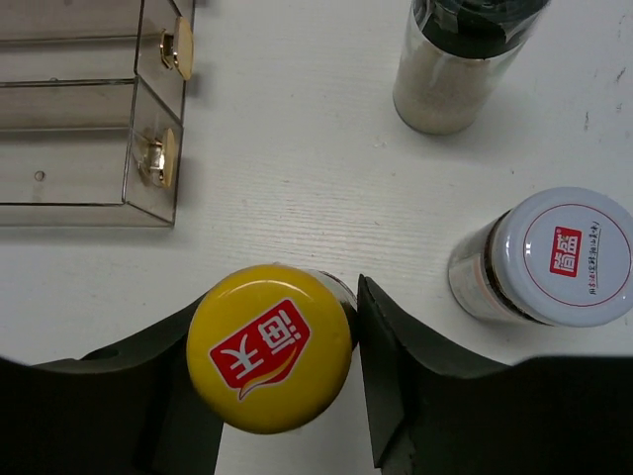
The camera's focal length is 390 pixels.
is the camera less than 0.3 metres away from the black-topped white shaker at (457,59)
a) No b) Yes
b
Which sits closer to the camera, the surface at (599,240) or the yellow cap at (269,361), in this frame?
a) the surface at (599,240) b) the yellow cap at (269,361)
b
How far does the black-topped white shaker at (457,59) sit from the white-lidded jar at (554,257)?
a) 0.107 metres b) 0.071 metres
a
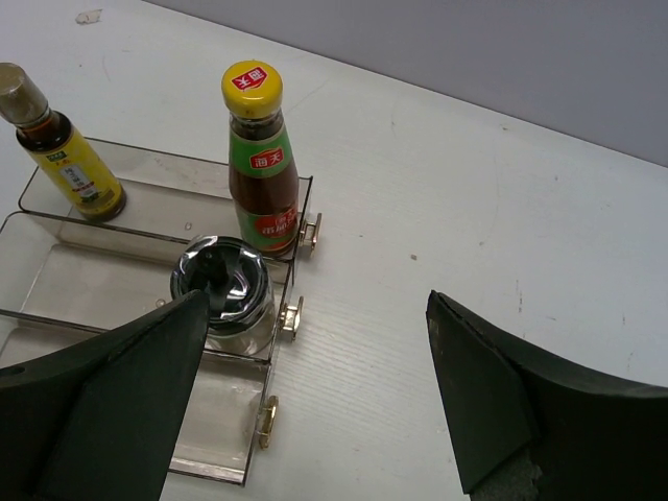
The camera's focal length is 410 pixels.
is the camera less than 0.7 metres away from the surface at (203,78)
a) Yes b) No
a
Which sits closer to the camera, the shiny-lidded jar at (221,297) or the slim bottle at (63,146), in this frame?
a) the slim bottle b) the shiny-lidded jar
b
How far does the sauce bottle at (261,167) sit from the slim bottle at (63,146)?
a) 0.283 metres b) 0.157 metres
b
